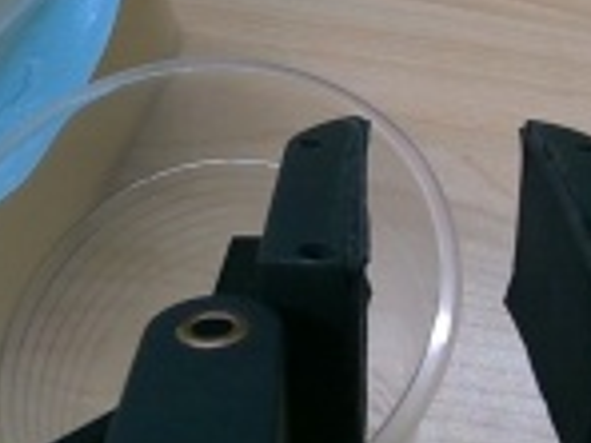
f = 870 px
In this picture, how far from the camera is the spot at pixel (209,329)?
Approx. 7.5 cm.

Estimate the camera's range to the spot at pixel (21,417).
Approx. 20.8 cm.

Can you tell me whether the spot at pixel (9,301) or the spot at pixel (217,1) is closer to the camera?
The spot at pixel (9,301).

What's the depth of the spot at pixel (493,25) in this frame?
Approx. 24.1 cm.

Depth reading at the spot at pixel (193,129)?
Approx. 24.1 cm.

